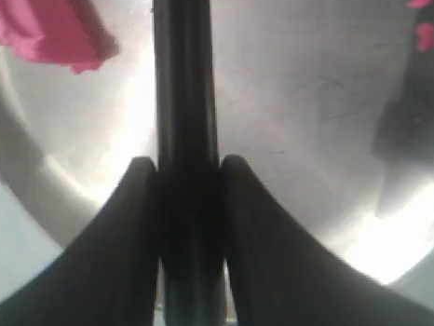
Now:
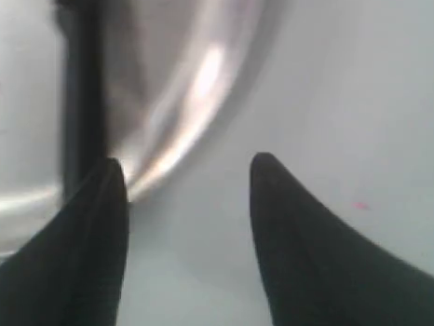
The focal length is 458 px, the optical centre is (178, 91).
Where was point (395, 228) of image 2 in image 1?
out of view
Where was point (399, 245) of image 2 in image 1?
out of view
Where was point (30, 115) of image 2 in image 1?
hidden
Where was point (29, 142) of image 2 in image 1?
hidden
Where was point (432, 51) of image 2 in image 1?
out of view
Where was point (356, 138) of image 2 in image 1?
out of view
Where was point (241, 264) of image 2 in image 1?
out of view
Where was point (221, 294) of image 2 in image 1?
out of view
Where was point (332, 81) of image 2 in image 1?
out of view
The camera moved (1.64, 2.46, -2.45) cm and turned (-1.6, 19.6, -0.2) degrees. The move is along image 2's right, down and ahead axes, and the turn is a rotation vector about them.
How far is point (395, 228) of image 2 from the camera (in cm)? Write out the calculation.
In image 1: out of view, so can't triangulate
Depth by eye ~ 21.2 cm
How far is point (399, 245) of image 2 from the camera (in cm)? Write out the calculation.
In image 1: out of view, so can't triangulate
Depth by eye ~ 21.2 cm
